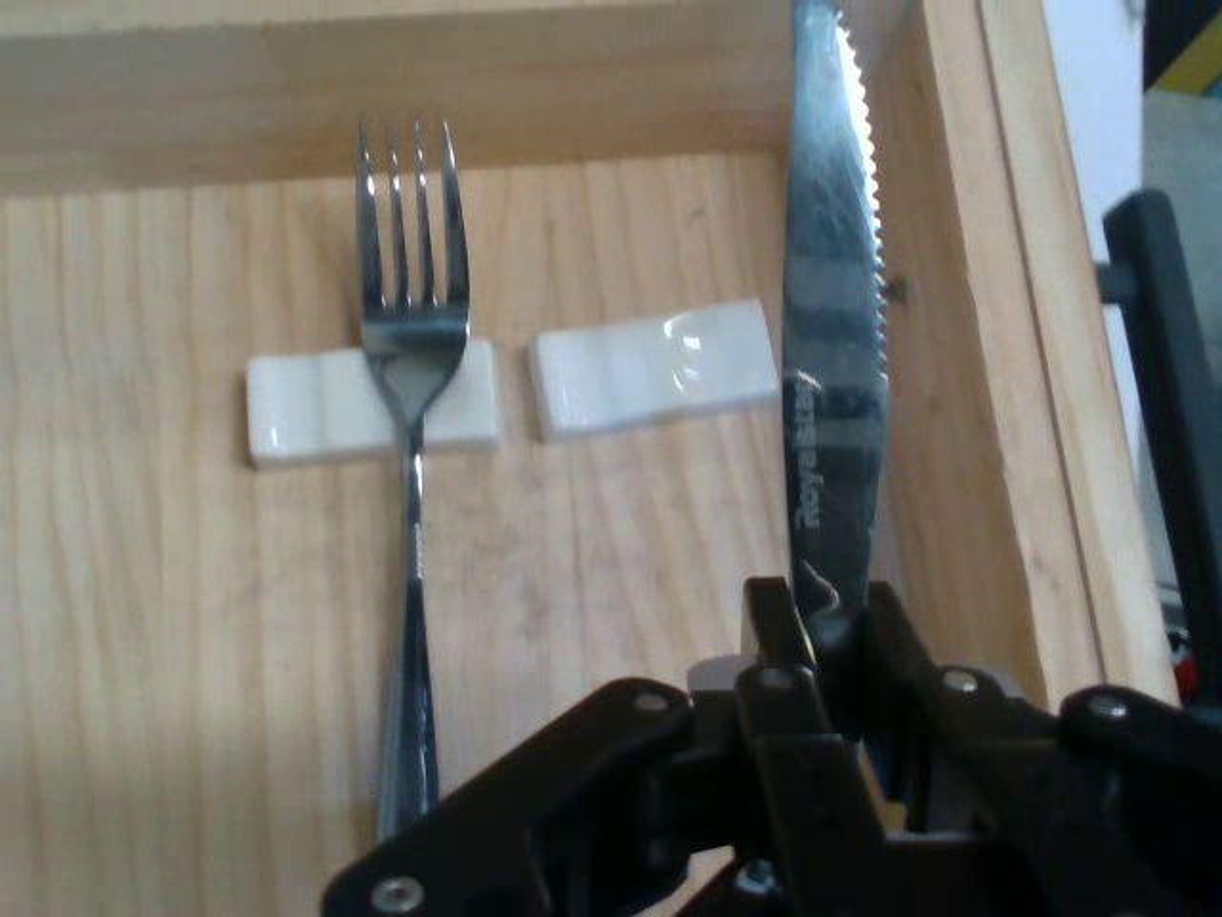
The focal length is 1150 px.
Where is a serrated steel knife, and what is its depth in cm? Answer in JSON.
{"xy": [833, 354], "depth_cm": 16.8}
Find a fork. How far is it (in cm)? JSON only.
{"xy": [413, 335], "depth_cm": 34.6}
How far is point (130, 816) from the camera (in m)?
0.332
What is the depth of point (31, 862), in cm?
32.8
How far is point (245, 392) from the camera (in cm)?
36.1
